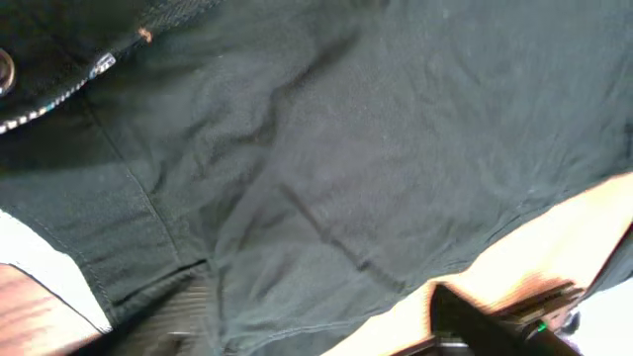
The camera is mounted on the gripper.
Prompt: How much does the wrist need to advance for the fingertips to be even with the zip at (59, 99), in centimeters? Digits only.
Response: 4.3

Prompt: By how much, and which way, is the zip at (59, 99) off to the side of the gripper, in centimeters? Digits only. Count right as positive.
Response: -9.1

